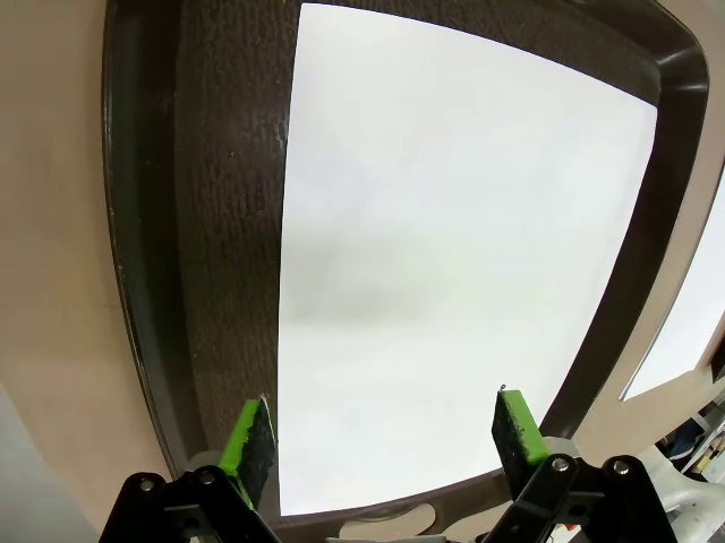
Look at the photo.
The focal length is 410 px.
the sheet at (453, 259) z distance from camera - 0.185 m
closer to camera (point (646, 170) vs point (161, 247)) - point (161, 247)
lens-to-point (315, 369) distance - 0.188 m
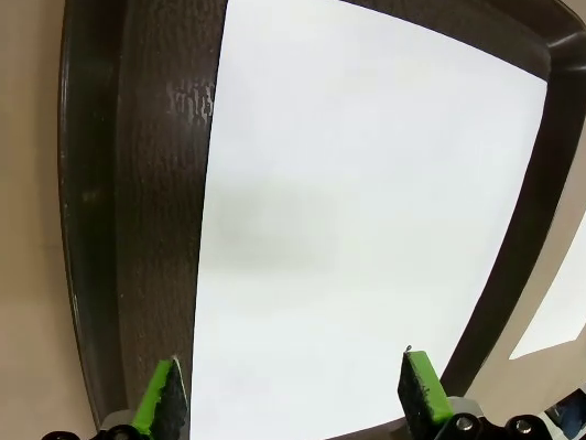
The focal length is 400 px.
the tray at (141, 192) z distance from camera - 0.156 m
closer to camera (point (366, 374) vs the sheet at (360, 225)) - the sheet at (360, 225)
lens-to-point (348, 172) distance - 0.189 m
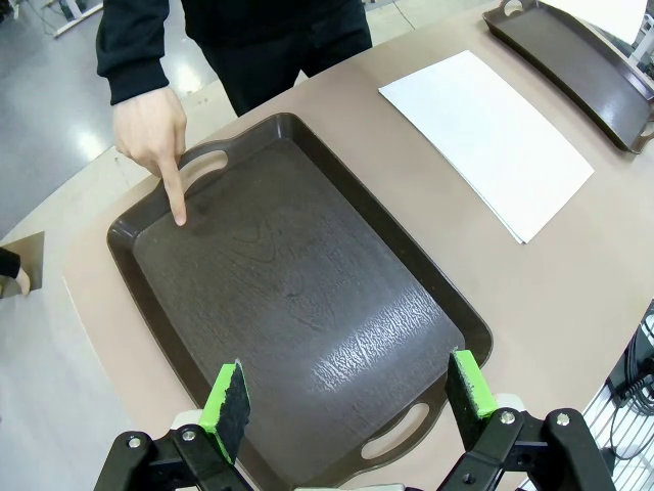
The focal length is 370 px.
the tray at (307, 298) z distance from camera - 0.395 m
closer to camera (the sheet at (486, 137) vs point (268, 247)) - point (268, 247)
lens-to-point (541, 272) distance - 0.410 m
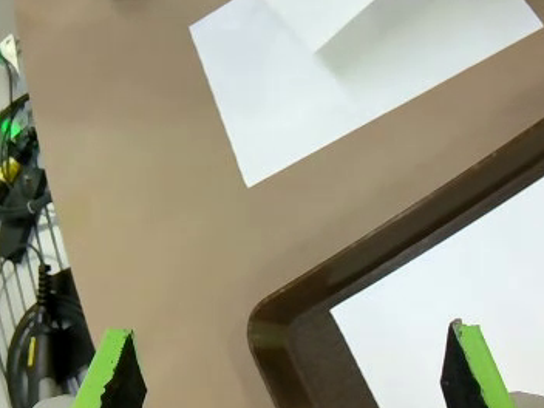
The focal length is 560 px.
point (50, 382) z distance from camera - 0.656 m
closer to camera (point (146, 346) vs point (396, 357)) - point (396, 357)
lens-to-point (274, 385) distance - 0.410 m
